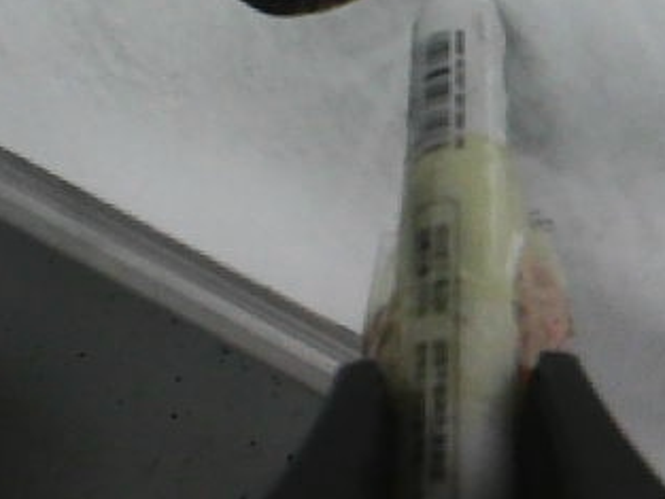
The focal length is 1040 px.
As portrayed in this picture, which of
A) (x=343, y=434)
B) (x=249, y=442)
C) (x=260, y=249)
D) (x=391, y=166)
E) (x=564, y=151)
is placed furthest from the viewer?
(x=249, y=442)

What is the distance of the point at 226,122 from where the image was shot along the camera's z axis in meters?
0.223

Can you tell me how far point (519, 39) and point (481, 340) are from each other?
0.269 feet

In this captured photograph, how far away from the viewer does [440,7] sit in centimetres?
15.2

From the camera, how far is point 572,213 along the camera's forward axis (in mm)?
191

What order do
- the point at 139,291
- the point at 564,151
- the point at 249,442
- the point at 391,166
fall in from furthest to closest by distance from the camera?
the point at 249,442 > the point at 139,291 > the point at 391,166 > the point at 564,151

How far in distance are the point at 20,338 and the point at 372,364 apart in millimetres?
1145

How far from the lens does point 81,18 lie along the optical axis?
228 millimetres

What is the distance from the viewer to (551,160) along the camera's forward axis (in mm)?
187

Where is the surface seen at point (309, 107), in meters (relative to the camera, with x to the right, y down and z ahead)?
(-0.005, -0.029, 0.209)

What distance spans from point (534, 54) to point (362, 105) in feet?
0.129

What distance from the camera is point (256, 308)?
248 millimetres

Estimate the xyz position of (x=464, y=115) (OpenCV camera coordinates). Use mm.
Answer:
(17, -18, 135)

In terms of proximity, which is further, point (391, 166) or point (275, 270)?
point (275, 270)

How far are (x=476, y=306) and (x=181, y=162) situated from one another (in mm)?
134

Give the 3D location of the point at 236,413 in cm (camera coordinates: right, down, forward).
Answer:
(-9.8, 17.0, 113.2)

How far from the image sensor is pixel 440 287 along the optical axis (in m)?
0.117

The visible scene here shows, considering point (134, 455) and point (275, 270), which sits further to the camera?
point (134, 455)

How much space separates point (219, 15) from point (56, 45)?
4.8 centimetres

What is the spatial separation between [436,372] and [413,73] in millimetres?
55

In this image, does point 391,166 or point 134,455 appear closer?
point 391,166

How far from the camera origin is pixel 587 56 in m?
0.172

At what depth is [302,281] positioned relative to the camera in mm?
238
